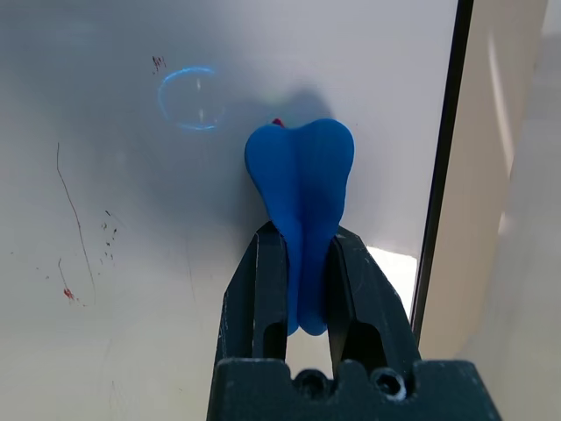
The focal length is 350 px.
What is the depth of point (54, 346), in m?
0.143
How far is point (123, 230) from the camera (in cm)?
13.4
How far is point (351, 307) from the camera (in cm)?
8.6
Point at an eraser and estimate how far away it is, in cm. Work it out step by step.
Pixel: (301, 174)
Edge pixels: (297, 127), (319, 334)
Size in pixels = √((319 - 297)² + (334 - 127)²) = 208 px
True size ≈ 6.8 cm
Distance = focal length · true size / size in pixels = 350 · 6.8 / 208 = 11.4 cm
